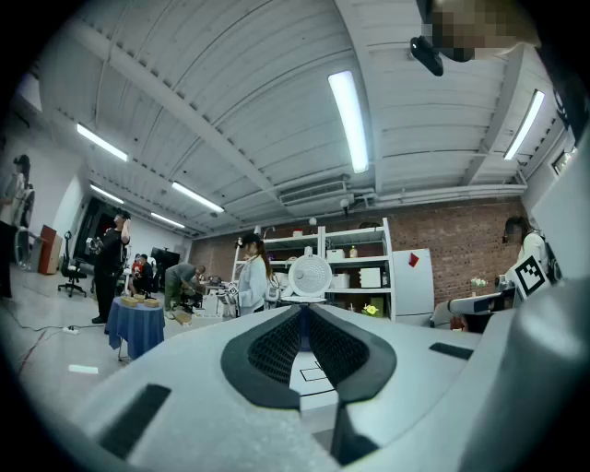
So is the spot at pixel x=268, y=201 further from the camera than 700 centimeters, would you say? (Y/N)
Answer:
N
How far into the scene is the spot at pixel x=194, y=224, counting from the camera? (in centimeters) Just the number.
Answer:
438.1
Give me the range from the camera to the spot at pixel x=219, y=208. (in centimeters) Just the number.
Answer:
271.4
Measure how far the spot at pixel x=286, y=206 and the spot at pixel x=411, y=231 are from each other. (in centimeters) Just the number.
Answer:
239.9
